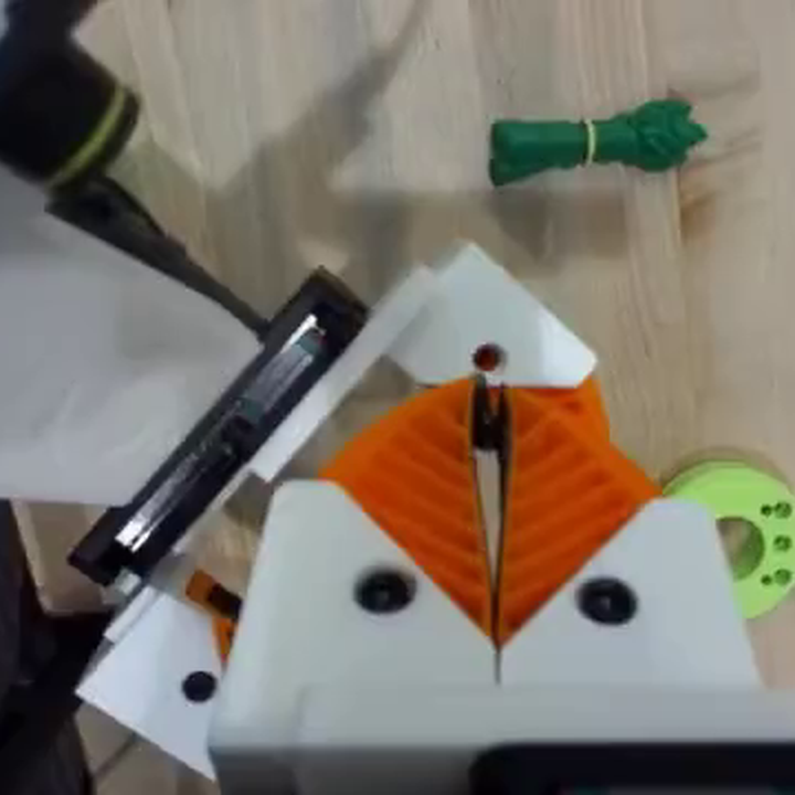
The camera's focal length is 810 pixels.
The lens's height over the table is 40.7cm.
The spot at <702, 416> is 0.0cm above the table.
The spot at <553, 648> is 31.5cm above the table.
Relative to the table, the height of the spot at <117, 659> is 18.8cm.
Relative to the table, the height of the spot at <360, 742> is 33.2cm.
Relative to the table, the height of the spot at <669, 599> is 30.7cm.
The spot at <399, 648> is 31.3cm above the table.
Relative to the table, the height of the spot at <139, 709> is 18.9cm.
